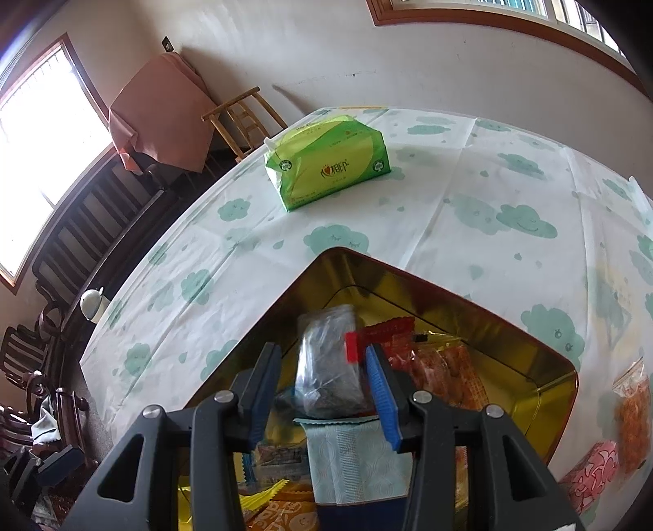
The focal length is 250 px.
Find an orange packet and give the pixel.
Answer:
(633,413)

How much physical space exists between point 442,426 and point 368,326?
103 mm

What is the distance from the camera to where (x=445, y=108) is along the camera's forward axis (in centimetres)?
78.8

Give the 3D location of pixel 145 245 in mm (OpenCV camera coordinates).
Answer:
(-1416, -302, 1642)

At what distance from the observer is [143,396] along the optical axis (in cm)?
19.9

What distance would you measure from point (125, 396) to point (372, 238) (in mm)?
329

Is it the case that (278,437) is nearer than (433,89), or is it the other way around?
(278,437)

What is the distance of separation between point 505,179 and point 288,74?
1.445 metres

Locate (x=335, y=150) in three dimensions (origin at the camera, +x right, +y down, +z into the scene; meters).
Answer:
(0.015, -0.142, 0.243)

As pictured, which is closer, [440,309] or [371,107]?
[440,309]

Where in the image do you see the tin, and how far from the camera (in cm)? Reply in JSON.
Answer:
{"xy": [469, 311], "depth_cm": 11.5}

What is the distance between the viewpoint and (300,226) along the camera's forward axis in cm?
26.1

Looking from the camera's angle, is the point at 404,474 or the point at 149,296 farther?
the point at 149,296

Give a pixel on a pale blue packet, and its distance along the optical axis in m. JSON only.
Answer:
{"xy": [355, 458], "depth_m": 0.103}

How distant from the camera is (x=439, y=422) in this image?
0.062 meters

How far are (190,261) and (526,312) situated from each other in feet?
1.196

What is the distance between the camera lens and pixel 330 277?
17.0 centimetres

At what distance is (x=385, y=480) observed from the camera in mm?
93

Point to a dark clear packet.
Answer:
(329, 368)

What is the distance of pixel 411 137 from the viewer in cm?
31.2

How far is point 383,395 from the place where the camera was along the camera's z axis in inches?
3.25

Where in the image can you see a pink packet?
(592,470)
